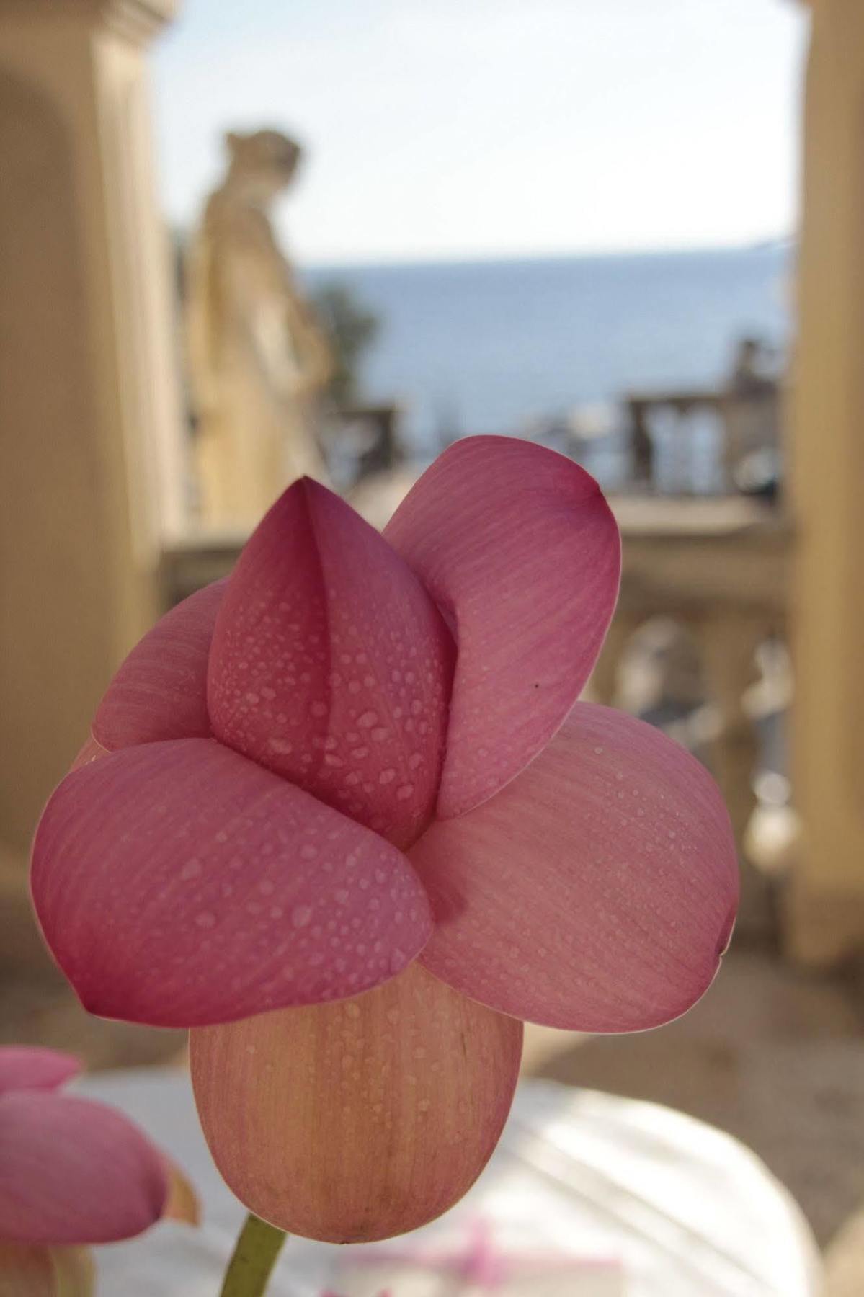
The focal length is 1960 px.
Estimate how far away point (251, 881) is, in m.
0.299
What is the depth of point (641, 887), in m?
0.310
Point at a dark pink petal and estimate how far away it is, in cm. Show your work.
Position in the image: (215, 891)
Opposite edges: (32, 856), (429, 926)
Size in pixels = sqrt((429 - 32)**2 + (926 - 856)**2) = 403 px
Physical size ~ 6.2 cm
Distance = focal length * physical size / size in pixels = 1960 * 6.2 / 403 = 30.2 cm
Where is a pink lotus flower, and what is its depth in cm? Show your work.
Position in the image: (382, 839)
Opposite edges: (259, 1209), (519, 444)
Size in pixels = sqrt((519 - 259)**2 + (1209 - 444)**2) = 808 px
Physical size ~ 12.8 cm
Distance = focal length * physical size / size in pixels = 1960 * 12.8 / 808 = 31.0 cm
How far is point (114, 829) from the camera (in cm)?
30.1
